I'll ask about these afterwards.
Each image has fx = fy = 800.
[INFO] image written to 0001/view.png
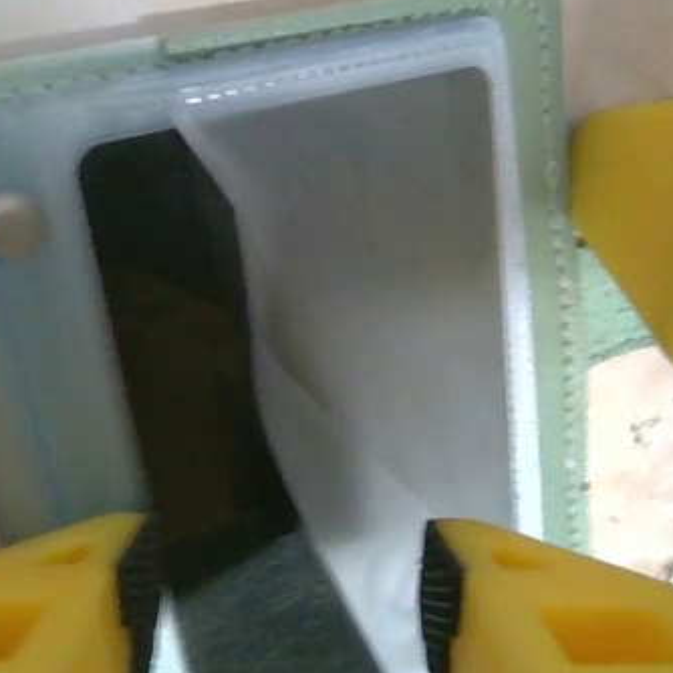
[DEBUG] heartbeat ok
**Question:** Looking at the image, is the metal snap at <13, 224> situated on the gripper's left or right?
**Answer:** left

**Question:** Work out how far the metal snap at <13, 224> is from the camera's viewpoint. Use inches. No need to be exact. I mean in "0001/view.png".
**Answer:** 3

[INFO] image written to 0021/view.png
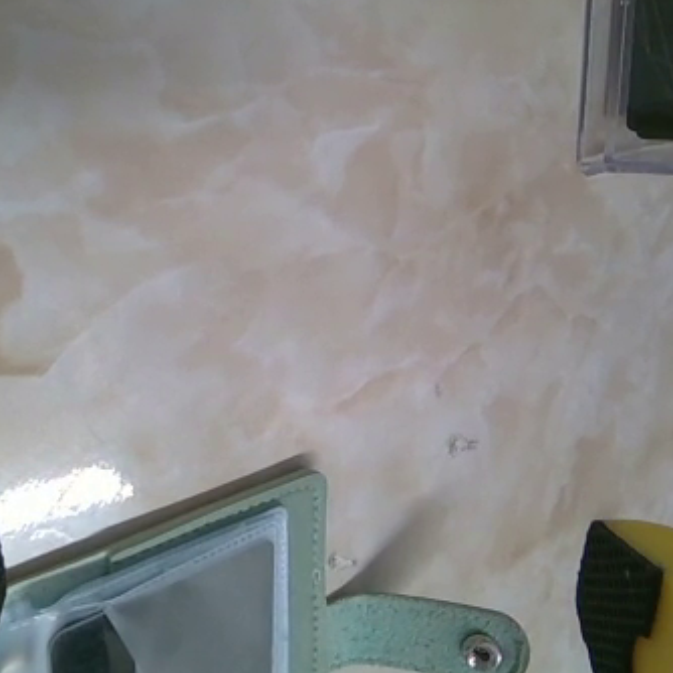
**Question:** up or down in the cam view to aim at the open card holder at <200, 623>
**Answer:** down

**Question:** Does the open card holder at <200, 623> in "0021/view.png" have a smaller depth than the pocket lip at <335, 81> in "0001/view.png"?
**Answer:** No.

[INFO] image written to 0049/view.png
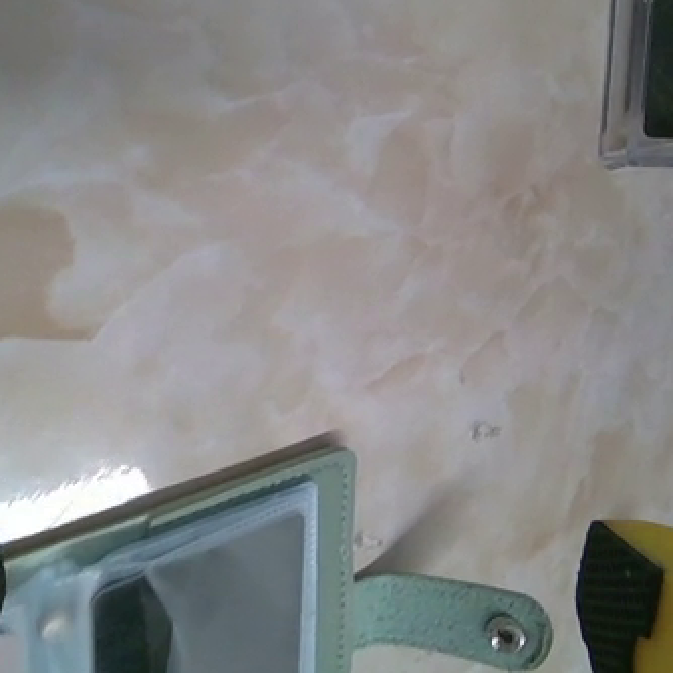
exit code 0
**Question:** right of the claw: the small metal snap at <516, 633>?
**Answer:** Yes.

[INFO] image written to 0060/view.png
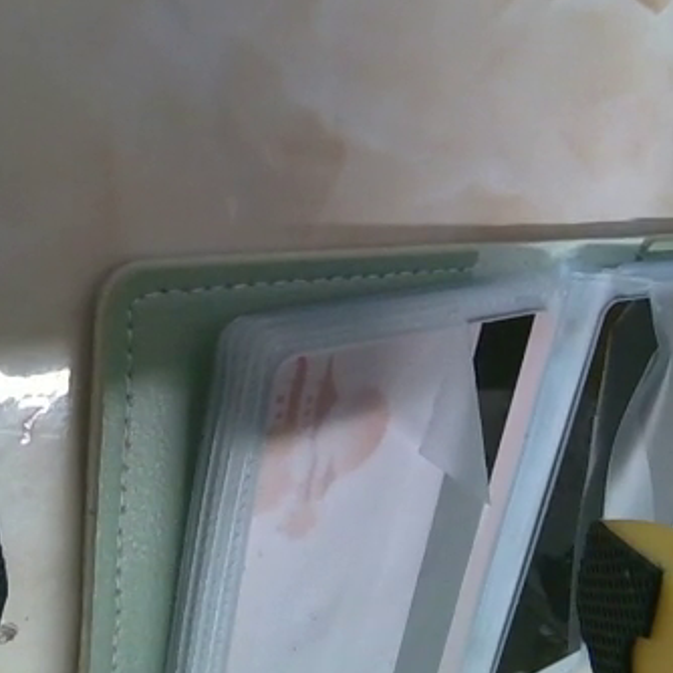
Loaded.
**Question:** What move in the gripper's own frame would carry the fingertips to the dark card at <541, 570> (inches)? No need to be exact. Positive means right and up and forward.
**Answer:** (+2, -2, +2)

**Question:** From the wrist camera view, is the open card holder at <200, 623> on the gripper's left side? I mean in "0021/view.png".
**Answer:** Yes.

